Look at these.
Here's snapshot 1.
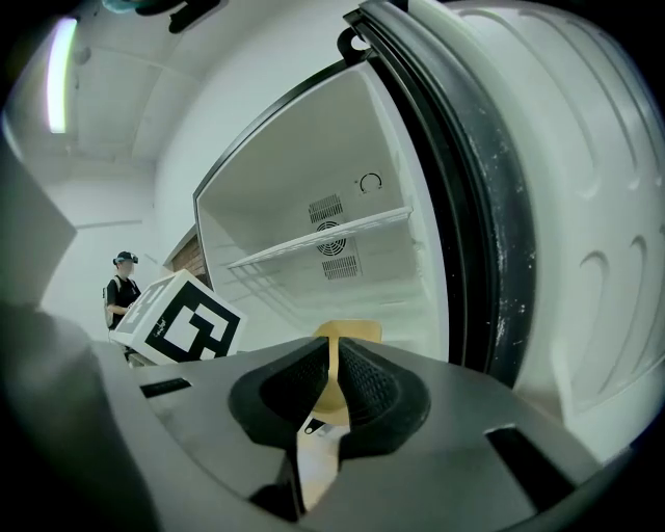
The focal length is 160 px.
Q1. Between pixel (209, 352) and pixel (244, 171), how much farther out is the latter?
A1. 15.4 centimeters

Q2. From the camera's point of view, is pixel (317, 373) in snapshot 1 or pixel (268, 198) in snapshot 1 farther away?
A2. Pixel (268, 198) in snapshot 1

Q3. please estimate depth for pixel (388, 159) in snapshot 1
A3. 28.9 centimeters

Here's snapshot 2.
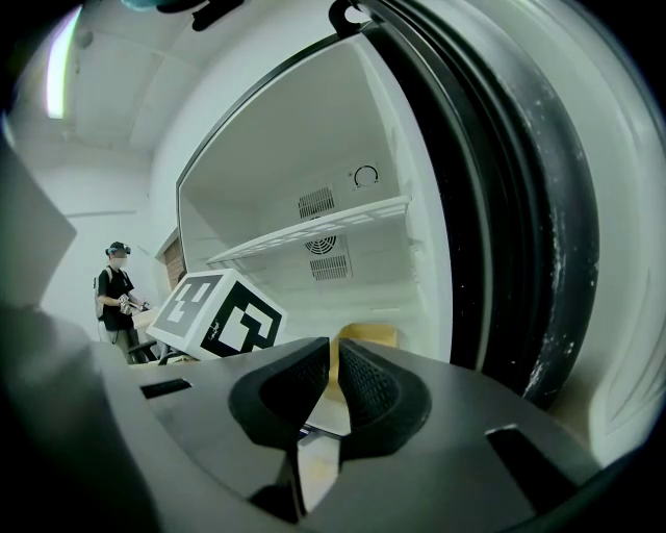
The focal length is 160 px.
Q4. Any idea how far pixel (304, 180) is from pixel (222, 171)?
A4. 17.7 centimeters

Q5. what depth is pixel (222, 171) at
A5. 22.3 centimeters

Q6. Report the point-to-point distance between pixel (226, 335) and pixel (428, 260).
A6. 14.0 centimeters

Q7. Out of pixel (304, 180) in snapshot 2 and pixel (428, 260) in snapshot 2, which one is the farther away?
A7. Pixel (304, 180) in snapshot 2

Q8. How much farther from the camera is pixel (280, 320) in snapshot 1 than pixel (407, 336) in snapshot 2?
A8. 10.8 centimeters

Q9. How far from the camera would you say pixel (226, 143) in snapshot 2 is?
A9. 16.7 centimeters

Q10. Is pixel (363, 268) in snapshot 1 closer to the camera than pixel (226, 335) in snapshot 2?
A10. No

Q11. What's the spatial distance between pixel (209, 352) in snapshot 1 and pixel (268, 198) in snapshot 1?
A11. 37.2 centimeters

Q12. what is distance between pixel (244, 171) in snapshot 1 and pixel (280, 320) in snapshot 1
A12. 37.4 centimeters

